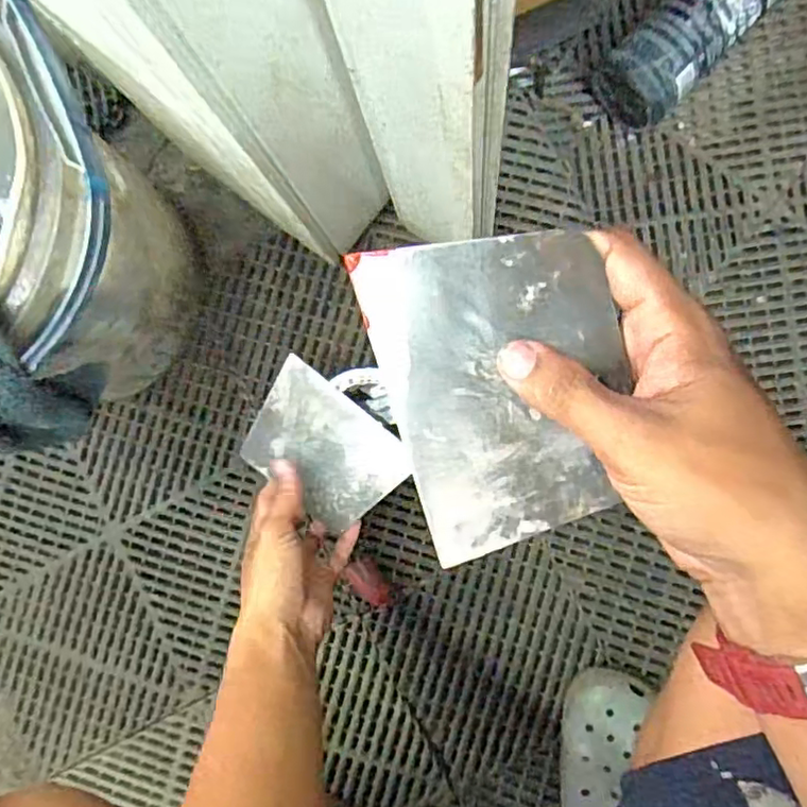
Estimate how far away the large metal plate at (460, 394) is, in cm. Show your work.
Edge pixels: (464, 241), (556, 528)
Actual size ≈ 12.7 cm
Size in pixels = √((556 - 464)² + (528 - 241)²) = 301 px
Focal length ≈ 670 px
Distance = focal length × actual size / size in pixels = 670 × 12.7 / 301 = 28.3 cm
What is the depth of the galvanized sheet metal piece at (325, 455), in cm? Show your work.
Edge pixels: (275, 378), (401, 484)
Actual size ≈ 14.2 cm
Size in pixels = √((401 - 275)² + (484 - 378)²) = 165 px
Distance = focal length × actual size / size in pixels = 670 × 14.2 / 165 = 57.7 cm
